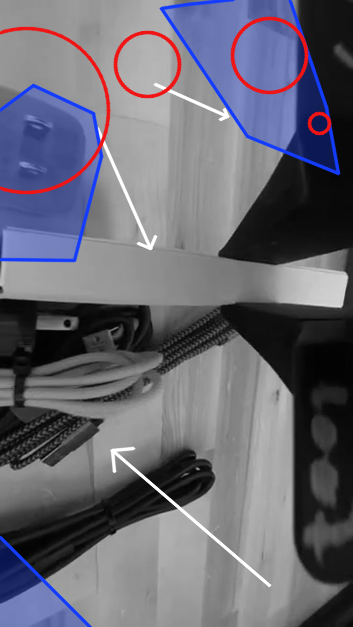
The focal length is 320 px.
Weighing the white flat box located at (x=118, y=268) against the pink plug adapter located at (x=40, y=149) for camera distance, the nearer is the white flat box.
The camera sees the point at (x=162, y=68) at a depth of 15.1 cm.
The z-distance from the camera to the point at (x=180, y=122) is 16.2 cm.
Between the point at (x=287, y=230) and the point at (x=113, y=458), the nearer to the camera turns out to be the point at (x=287, y=230).
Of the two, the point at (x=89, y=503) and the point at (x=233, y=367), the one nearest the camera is the point at (x=89, y=503).
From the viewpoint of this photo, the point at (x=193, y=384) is 20.8 cm away.
